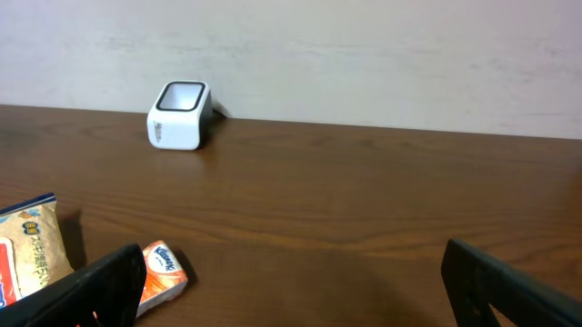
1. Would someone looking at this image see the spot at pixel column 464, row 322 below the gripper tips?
Yes.
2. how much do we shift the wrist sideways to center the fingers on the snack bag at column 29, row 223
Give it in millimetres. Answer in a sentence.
Seen from the wrist camera, the snack bag at column 29, row 223 is offset from the fingertips by 255 mm to the left.
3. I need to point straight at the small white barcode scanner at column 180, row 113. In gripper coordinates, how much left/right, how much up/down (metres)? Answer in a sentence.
The sideways and vertical offset from the gripper's axis to the small white barcode scanner at column 180, row 113 is 0.177 m to the left and 0.054 m down.
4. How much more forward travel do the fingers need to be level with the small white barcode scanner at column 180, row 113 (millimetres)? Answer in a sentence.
The approach-axis offset between the TCP and the small white barcode scanner at column 180, row 113 is 393 mm.
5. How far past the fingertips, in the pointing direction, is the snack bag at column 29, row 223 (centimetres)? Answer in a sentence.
In the gripper's forward direction, the gap from the tips to the snack bag at column 29, row 223 measures 16.2 cm.
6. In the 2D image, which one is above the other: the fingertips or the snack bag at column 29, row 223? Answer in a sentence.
In the 2D image, the snack bag at column 29, row 223 is above the fingertips.
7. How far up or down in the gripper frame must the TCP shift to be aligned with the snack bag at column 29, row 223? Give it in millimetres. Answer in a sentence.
The gripper's vertical error to the snack bag at column 29, row 223, expressed in its own frame, is 103 mm down.
